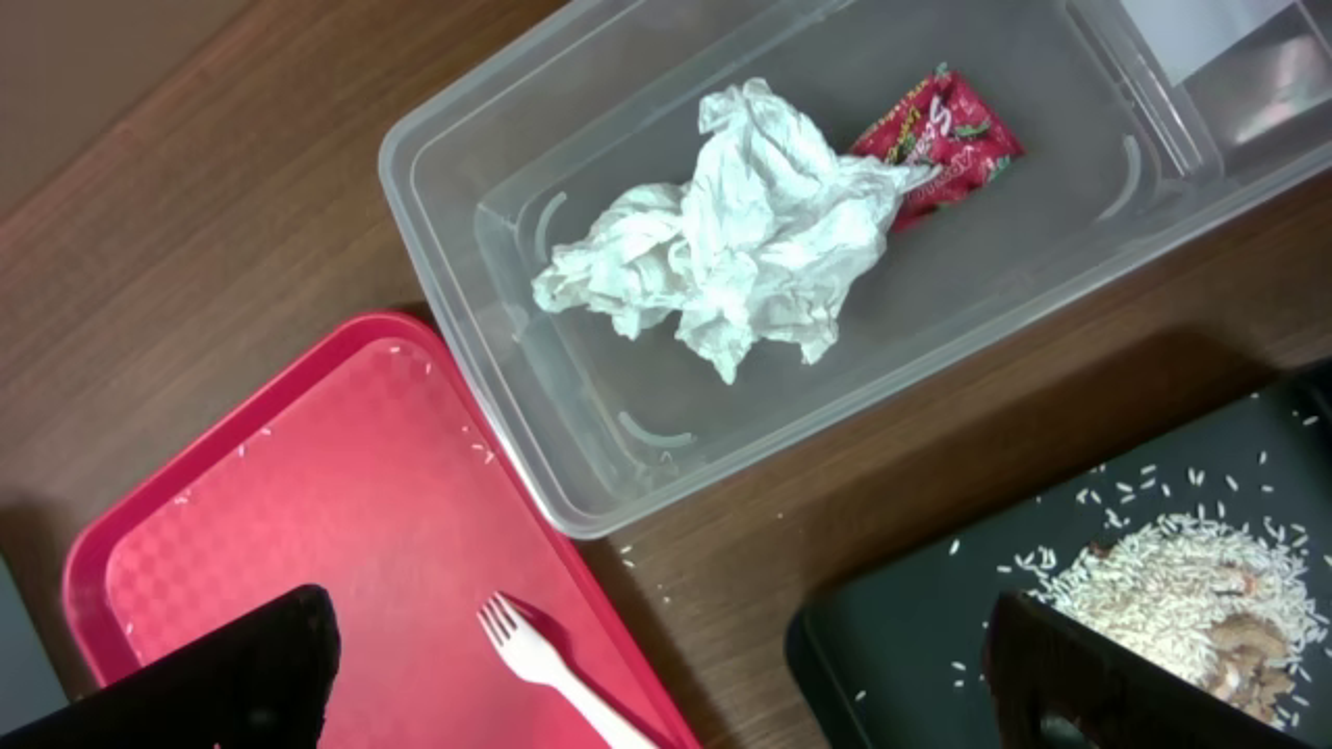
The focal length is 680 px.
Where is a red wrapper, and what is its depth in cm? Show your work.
Location: (941, 127)
Endpoints: (893, 111), (965, 195)
Apparent span = √((965 − 893)² + (195 − 111)²) = 111 px
Real span ≈ 5.1 cm
Depth = focal length × real span / apparent span = 680 × 5.1 / 111 = 31.2 cm
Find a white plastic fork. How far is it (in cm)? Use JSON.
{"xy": [529, 654], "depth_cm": 35.6}
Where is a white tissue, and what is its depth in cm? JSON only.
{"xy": [737, 248], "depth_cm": 30.4}
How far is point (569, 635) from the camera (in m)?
0.356
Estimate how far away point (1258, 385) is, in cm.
29.9
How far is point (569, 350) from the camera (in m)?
0.355
